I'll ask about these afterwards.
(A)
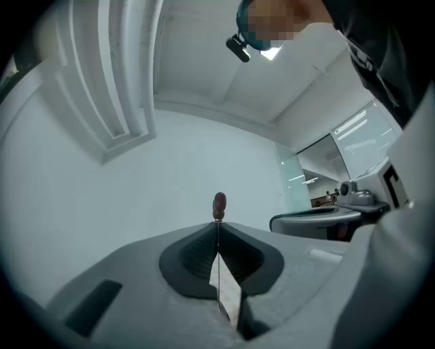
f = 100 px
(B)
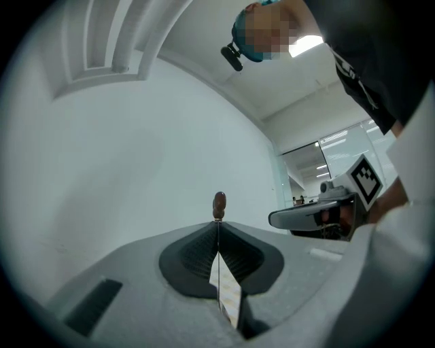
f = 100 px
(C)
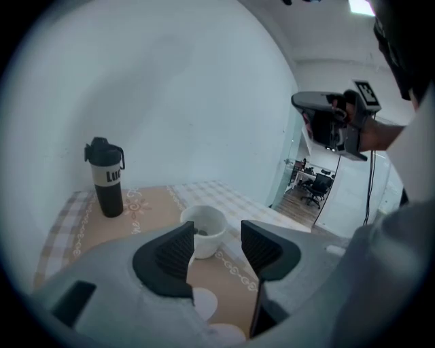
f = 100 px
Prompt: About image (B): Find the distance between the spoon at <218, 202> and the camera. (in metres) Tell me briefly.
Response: 0.11 meters.

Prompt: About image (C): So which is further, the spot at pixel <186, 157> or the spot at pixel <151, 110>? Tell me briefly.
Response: The spot at pixel <186, 157>.

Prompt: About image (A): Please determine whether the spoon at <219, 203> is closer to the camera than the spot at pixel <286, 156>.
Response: yes

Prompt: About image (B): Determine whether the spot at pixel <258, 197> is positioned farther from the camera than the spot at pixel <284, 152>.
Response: no

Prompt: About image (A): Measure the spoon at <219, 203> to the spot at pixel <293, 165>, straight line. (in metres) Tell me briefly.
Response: Approximately 2.38 meters.

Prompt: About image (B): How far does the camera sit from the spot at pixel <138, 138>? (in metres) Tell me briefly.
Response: 0.44 meters.

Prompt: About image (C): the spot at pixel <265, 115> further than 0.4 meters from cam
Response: yes

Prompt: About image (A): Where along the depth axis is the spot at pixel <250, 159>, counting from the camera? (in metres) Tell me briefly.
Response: 1.48 meters.

